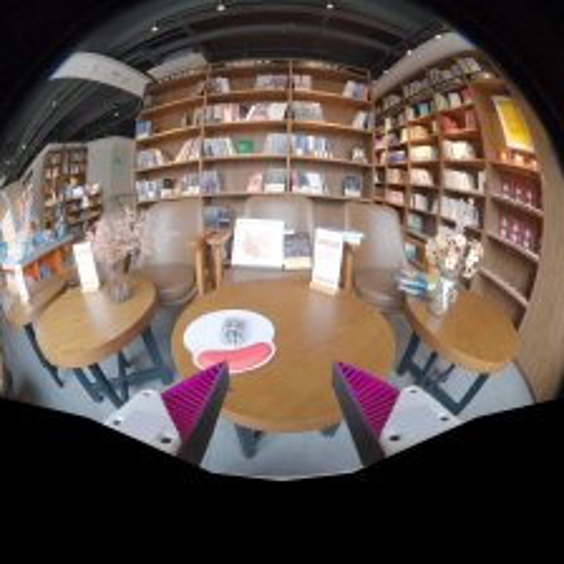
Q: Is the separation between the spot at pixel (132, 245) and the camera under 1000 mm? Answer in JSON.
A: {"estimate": true}
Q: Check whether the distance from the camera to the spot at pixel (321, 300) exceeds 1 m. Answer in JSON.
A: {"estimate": false}
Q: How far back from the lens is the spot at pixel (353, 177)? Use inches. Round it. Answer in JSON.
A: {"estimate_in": 84}
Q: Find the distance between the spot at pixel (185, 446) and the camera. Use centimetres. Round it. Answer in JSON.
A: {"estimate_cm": 6}
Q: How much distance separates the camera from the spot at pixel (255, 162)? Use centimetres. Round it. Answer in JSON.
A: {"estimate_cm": 219}
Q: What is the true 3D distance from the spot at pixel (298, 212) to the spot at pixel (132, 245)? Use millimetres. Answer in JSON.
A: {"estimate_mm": 1021}
